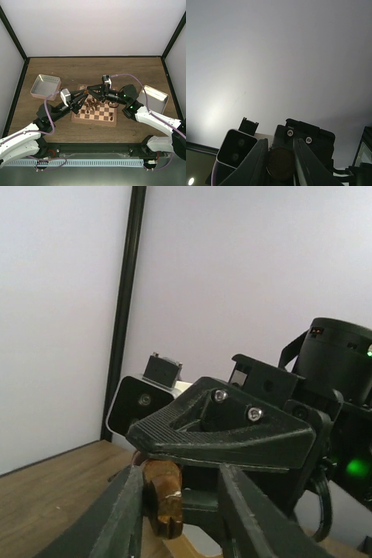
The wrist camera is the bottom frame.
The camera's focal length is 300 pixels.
Q: dist the surface at (x=177, y=280) to the surface at (x=260, y=387)?
1: 712 millimetres 2: 345 millimetres
A: 1
Q: Can you tell if the green light near (x=353, y=467) is more than 100 millimetres away from the camera?
1: Yes 2: No
A: 1
Q: Between the surface at (x=177, y=280) and the surface at (x=260, y=387), what's closest to the camera?
1: the surface at (x=177, y=280) 2: the surface at (x=260, y=387)
A: 2
Q: How far from the camera would you say the surface at (x=129, y=315) is?
1: 457 millimetres 2: 913 millimetres
A: 2
Q: camera to the surface at (x=55, y=372) longer than camera to the surface at (x=97, y=413)?
1: Yes 2: No
A: 2
Q: What's the z-distance of the surface at (x=251, y=487) from the camera?
1: 111 millimetres 2: 51 millimetres 3: 75 millimetres
A: 3
Q: what depth is the surface at (x=194, y=217) at
1: 212 millimetres 2: 1552 millimetres 3: 799 millimetres 4: 411 millimetres
A: 3
